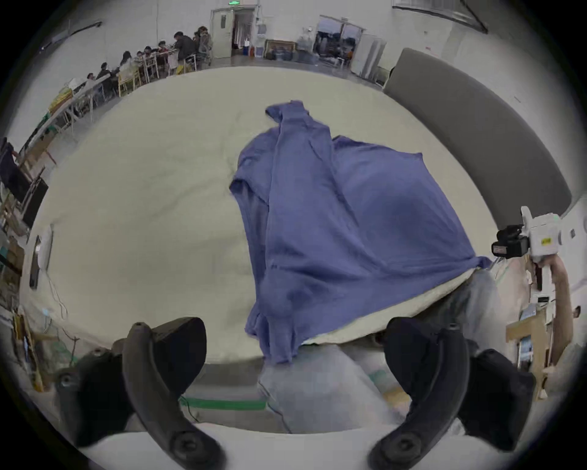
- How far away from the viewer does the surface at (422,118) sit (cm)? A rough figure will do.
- ~77 centimeters
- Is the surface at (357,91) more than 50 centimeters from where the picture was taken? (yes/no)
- Yes
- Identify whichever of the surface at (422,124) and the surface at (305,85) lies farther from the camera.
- The surface at (422,124)
